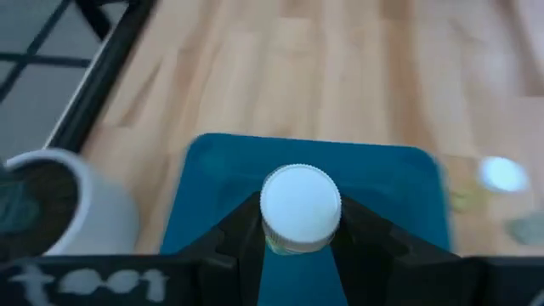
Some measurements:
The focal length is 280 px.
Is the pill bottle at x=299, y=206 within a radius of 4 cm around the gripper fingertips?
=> Yes.
